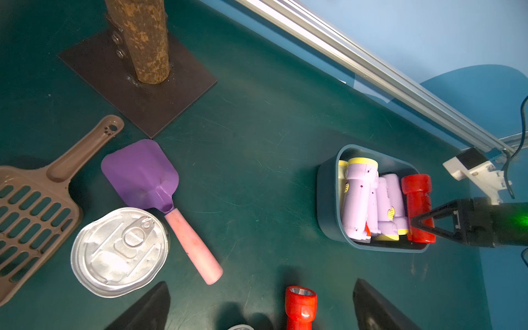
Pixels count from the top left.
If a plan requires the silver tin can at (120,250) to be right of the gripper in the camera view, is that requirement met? No
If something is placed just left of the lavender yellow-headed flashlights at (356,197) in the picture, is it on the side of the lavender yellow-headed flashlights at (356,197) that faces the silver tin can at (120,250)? Yes
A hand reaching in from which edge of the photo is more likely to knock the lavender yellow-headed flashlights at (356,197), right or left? Right
